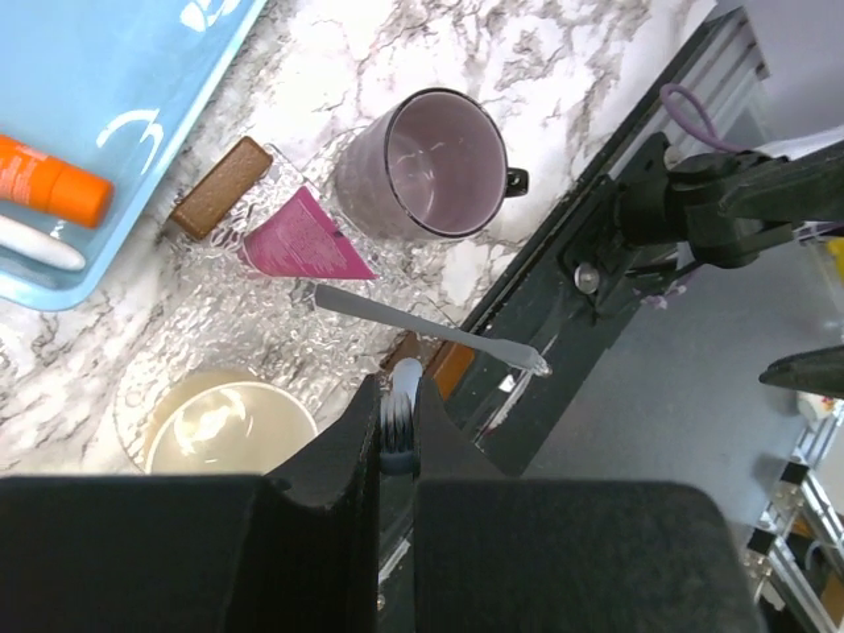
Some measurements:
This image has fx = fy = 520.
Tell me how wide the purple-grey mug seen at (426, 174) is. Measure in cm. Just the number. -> 11.0
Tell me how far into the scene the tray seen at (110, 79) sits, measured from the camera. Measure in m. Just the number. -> 0.296
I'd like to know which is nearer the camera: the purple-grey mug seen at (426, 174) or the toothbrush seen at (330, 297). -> toothbrush
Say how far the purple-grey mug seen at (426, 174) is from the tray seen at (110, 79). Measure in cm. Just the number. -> 20.9
